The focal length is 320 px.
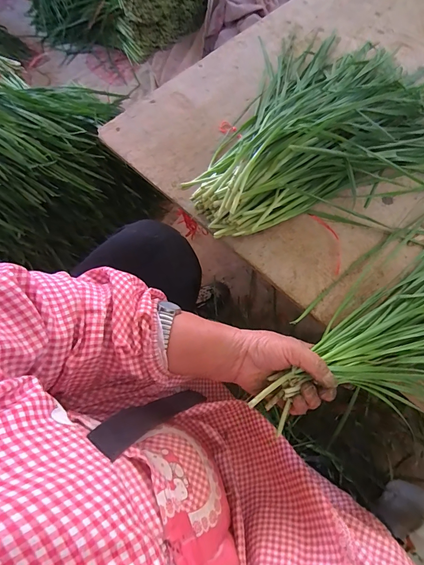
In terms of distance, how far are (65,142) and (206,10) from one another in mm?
834

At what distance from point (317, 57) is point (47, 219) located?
59.2 cm

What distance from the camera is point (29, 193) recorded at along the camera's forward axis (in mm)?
613

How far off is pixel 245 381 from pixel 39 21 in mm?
1510

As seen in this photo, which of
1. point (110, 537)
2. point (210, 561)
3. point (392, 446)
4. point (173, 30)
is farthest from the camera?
point (173, 30)

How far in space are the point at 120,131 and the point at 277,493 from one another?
0.55 metres

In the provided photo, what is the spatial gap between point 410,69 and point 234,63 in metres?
0.33

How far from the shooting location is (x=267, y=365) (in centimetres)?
33.2

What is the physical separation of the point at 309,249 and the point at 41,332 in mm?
325

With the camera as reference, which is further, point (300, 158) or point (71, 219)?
point (71, 219)

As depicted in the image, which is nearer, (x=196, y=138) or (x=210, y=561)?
(x=210, y=561)

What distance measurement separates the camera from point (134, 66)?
107.6 cm

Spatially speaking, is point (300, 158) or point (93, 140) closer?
point (300, 158)

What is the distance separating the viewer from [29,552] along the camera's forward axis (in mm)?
159

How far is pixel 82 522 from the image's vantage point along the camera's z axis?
0.17 meters

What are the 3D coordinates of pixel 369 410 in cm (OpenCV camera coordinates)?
(35.1, 27.6, 68.1)

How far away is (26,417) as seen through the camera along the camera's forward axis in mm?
213

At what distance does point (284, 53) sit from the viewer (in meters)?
0.54

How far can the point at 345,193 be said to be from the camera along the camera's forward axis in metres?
0.45

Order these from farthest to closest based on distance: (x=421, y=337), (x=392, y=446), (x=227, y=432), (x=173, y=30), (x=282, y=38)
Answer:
(x=173, y=30)
(x=392, y=446)
(x=282, y=38)
(x=227, y=432)
(x=421, y=337)

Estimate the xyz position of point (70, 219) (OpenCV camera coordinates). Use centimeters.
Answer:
(-29.3, -14.2, 70.9)

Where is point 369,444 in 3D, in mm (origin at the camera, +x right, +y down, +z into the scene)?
(351, 350, 683)

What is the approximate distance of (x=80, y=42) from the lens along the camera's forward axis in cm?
110.6
